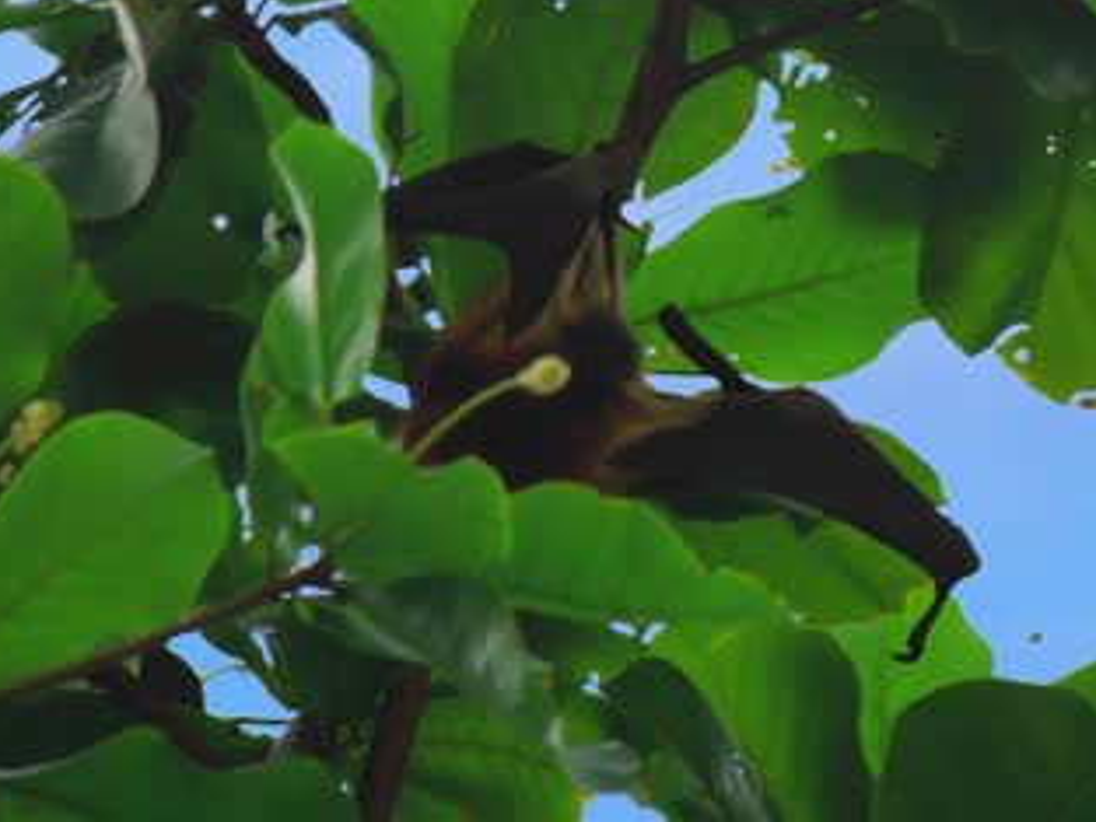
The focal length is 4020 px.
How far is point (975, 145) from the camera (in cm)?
237.8
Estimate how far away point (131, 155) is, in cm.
202.4
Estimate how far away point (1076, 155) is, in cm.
238.8
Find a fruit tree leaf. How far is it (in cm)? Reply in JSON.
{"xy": [75, 557], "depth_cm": 176.0}
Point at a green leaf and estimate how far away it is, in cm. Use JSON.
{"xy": [1069, 239], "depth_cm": 243.8}
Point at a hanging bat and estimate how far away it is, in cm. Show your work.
Location: (614, 386)
Edge pixels: (390, 218), (950, 589)
Span in the image = sqrt((950 - 390)**2 + (589 - 218)**2) = 672 px
True span ~ 33.7 cm
Distance = focal length * true span / span in the image = 4020 * 33.7 / 672 = 201.6 cm
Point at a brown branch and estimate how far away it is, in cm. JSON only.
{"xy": [159, 634], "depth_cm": 177.3}
